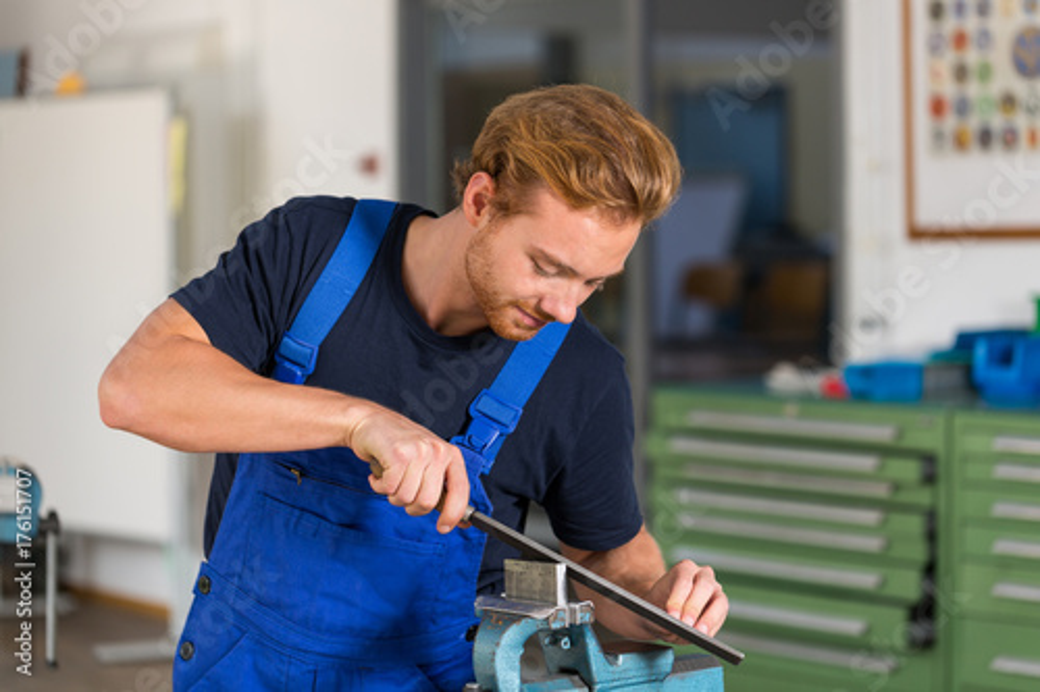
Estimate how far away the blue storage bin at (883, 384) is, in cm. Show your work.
Edges: (843, 379), (923, 379)
Actual size ≈ 18.8 cm
Apparent size = 923 − 843 = 80 px
Focal length ≈ 1450 px
Depth = focal length × actual size ÷ apparent size = 1450 × 18.8 ÷ 80 = 340.8 cm
